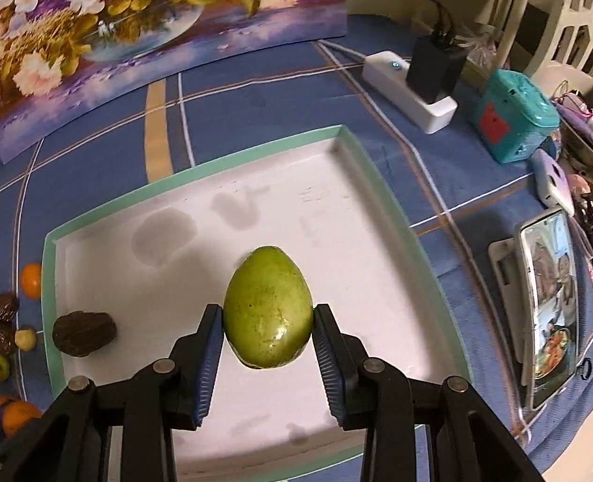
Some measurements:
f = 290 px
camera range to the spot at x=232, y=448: 16 cm
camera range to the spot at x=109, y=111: 29 cm
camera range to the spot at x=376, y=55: 28 cm
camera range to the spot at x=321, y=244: 22 cm
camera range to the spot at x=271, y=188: 24 cm
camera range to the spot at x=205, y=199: 23 cm
